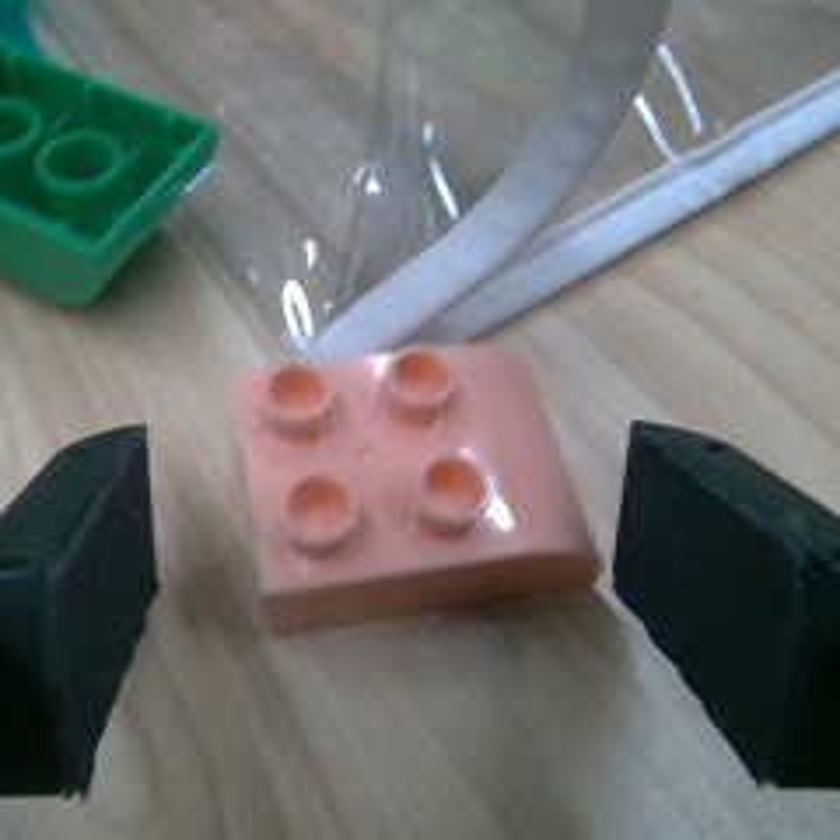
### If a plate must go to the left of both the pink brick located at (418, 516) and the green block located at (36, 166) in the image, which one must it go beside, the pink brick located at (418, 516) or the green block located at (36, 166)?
The green block

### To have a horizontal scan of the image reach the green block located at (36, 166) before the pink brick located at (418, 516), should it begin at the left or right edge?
Left

